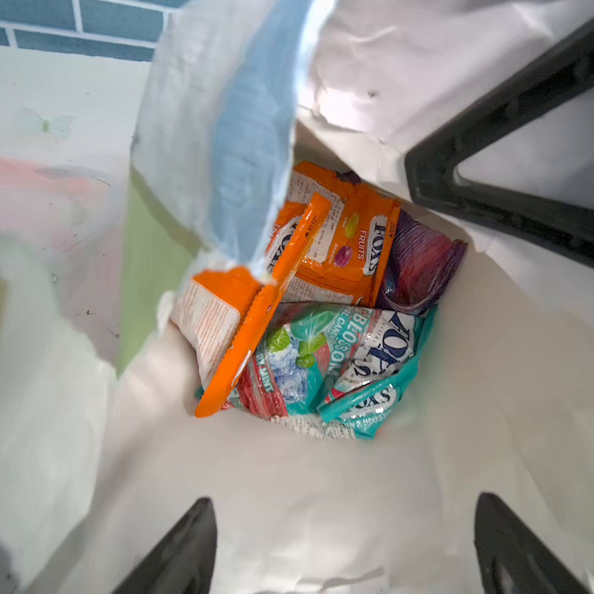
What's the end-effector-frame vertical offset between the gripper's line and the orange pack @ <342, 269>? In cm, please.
Up: 0.5 centimetres
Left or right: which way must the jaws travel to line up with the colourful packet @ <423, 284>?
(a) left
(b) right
b
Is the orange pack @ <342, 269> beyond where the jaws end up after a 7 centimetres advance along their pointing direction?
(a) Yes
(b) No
a
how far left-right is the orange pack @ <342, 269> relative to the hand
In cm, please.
Left: 0.3 centimetres
